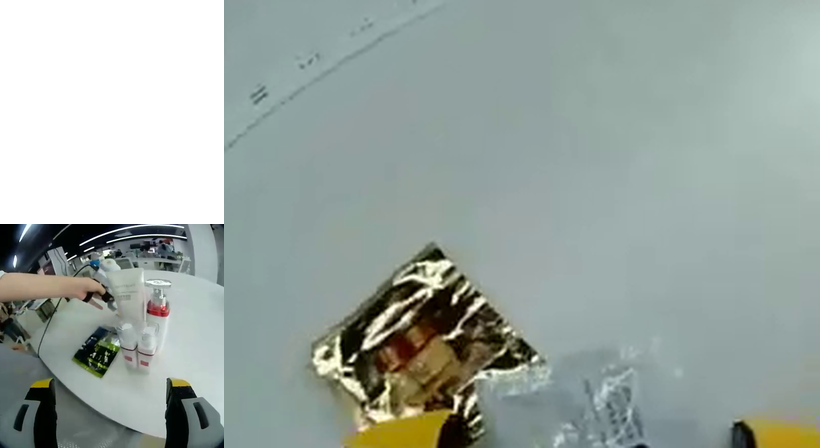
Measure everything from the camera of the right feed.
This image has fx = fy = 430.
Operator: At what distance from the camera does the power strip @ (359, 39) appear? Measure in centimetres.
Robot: 25 centimetres
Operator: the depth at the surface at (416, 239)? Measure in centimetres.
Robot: 16 centimetres
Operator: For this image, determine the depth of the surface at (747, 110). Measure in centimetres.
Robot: 18 centimetres
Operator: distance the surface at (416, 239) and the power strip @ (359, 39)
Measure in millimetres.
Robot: 172 millimetres
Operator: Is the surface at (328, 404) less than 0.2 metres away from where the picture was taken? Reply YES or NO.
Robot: YES
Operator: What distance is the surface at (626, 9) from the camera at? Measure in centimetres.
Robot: 24 centimetres
